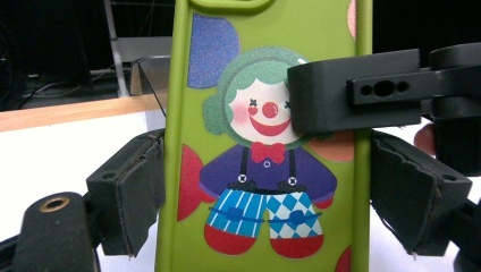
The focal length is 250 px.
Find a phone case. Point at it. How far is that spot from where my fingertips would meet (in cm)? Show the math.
Where the fingertips would meet: at (261, 152), depth: about 11.4 cm
Phone case: at (264, 210), depth: about 8.2 cm
Forward = object depth - fingertip depth = 8.2 - 11.4 = -3.2 cm
Right of the fingertips: about -0.1 cm
Down from the fingertips: about 1.7 cm
Distance = sqrt(forward^2 + right^2 + down^2) = sqrt((-3.2)^2 + (-0.1)^2 + 1.7^2) = 3.6 cm
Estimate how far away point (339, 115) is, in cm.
7.4
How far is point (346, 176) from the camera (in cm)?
8.3
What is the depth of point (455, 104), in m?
0.066
